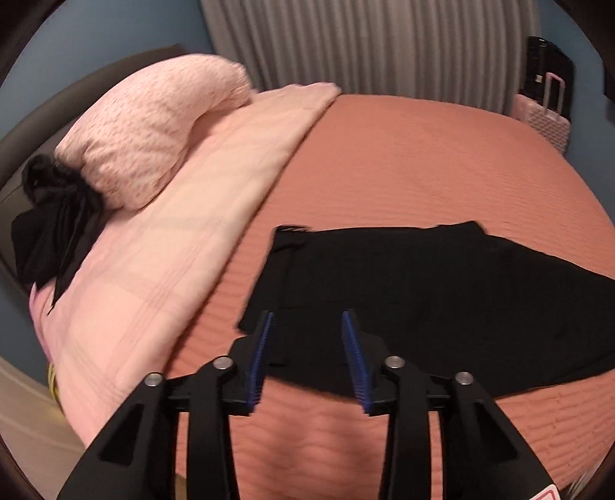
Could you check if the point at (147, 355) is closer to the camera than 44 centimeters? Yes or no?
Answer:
yes
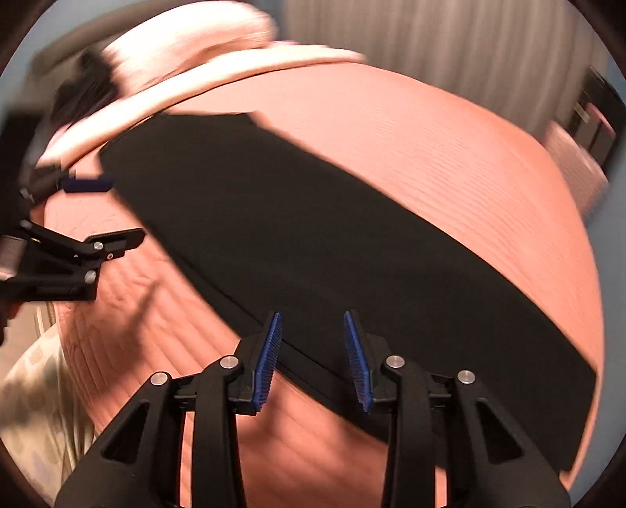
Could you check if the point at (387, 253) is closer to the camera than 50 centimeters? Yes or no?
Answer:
yes
